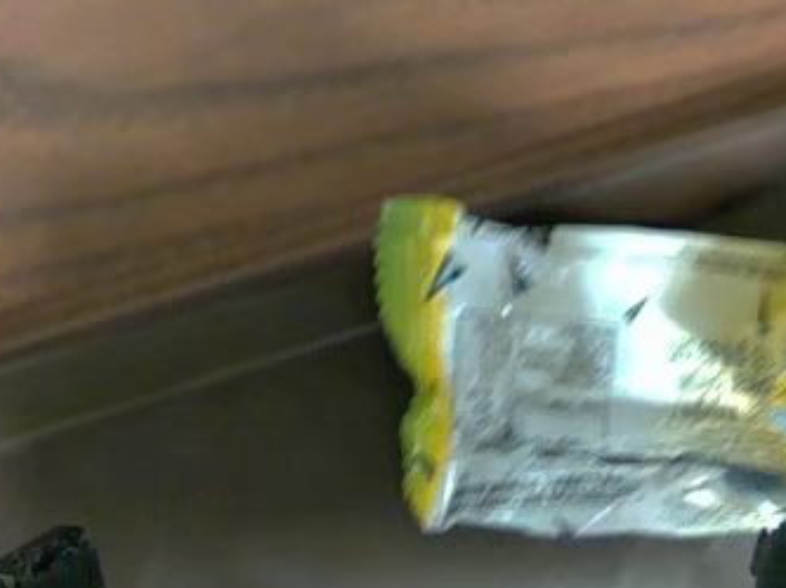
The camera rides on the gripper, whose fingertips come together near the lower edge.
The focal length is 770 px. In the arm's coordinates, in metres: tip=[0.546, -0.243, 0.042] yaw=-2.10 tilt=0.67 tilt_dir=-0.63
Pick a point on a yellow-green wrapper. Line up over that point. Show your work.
Yellow-green wrapper: at (678, 376)
Where the gripper would land: (399, 533)
Offset right in the image ≈ 0.047 m
Offset up in the image ≈ 0.026 m
Image right, in the arm's axes = (cos(yaw), sin(yaw)) = (cos(-2.10), sin(-2.10)) = (-0.505, -0.863)
Image up, in the arm's axes = (-sin(yaw), cos(yaw)) = (0.863, -0.505)
Move = offset right × image right + offset up × image up = 0.047 × (-0.505, -0.863) + 0.026 × (0.863, -0.505) = (-0.001, -0.054) m
Goal = tip + move = (0.546, -0.243) + (-0.001, -0.054) = (0.545, -0.297) m
Distance to move = √((-0.001)² + (-0.054)²) = 0.054 m
Lined up before the move (within 0.02 m)? 0.054 ≥ 0.02, so no
